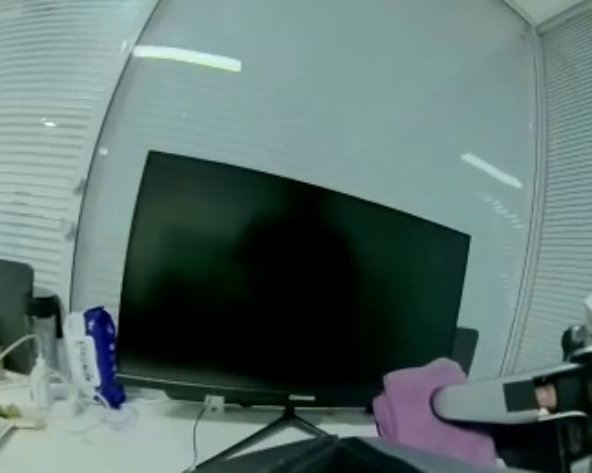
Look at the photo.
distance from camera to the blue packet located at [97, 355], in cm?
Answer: 43.6 centimetres
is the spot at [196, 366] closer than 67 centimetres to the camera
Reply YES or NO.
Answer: YES
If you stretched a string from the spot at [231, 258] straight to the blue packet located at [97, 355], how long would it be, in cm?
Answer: 32.3 centimetres
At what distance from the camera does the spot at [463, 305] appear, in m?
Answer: 0.706 metres
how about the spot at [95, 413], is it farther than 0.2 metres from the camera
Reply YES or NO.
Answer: YES
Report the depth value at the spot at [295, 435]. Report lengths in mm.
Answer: 443 millimetres
